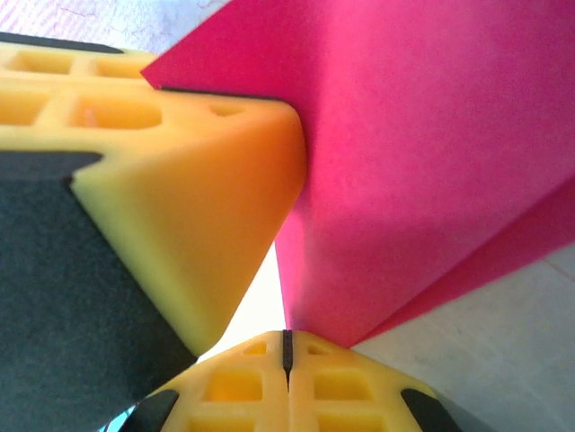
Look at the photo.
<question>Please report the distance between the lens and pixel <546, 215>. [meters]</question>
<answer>0.038</answer>
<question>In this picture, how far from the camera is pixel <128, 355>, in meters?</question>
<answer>0.047</answer>
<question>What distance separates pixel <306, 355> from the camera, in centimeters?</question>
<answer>7.5</answer>
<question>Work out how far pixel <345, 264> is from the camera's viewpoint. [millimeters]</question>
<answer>63</answer>
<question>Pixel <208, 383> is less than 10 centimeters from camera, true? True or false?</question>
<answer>true</answer>
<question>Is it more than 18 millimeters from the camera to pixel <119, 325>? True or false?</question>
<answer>true</answer>
